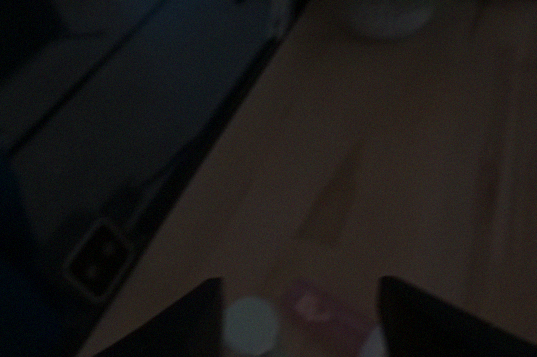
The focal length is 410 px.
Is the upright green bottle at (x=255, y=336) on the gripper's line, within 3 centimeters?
No.

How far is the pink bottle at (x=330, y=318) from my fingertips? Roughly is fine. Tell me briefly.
The pink bottle at (x=330, y=318) is 14 centimeters away.

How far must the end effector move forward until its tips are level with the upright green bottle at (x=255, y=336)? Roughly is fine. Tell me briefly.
That'd be 6 centimeters.

